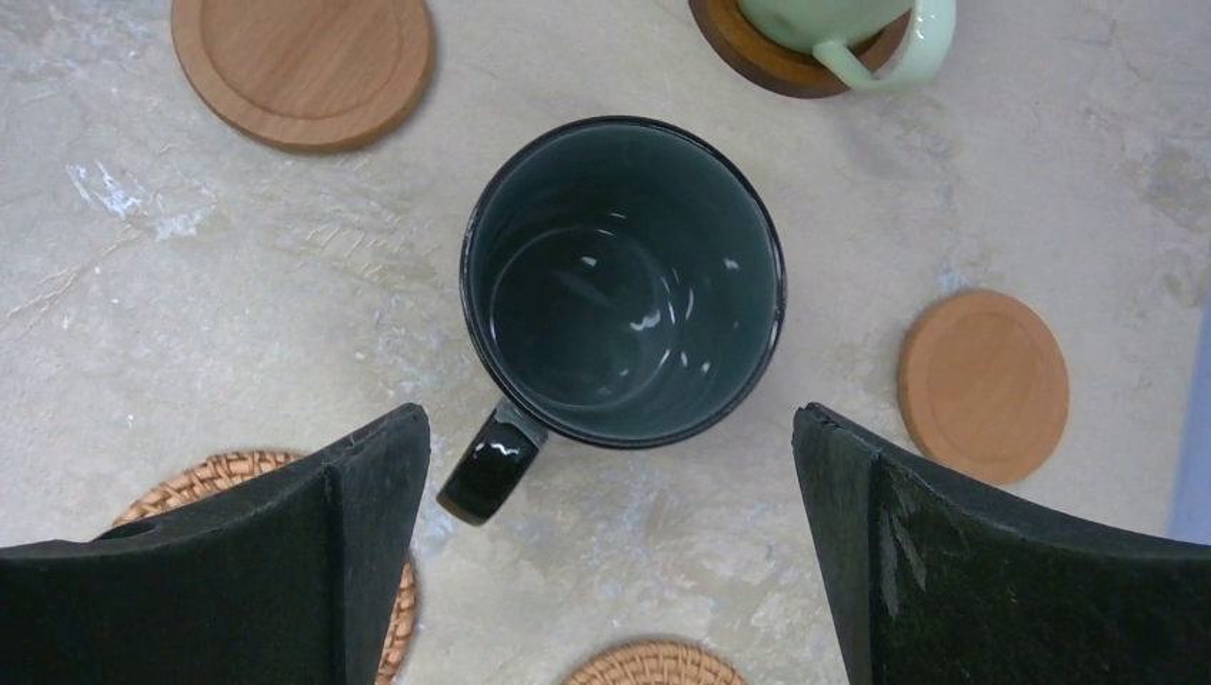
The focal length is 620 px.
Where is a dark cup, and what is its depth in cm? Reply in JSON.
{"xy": [624, 284], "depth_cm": 24.7}
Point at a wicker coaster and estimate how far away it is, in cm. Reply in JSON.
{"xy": [670, 660], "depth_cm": 24.3}
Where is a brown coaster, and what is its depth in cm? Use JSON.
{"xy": [981, 357], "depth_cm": 28.3}
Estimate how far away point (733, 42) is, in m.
0.265
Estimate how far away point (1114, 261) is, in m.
0.314
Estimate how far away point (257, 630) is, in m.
0.078
